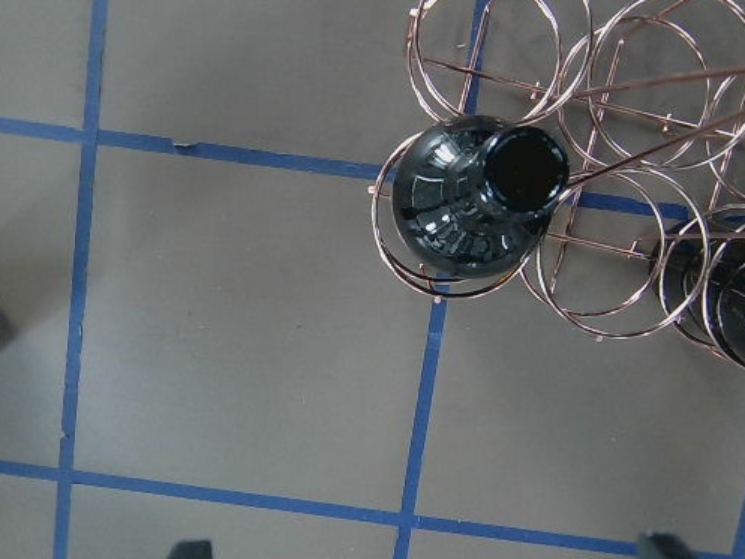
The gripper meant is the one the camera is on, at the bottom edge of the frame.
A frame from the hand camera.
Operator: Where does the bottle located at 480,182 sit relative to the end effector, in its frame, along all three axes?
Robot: right 0.021 metres, up 0.088 metres, forward 0.056 metres
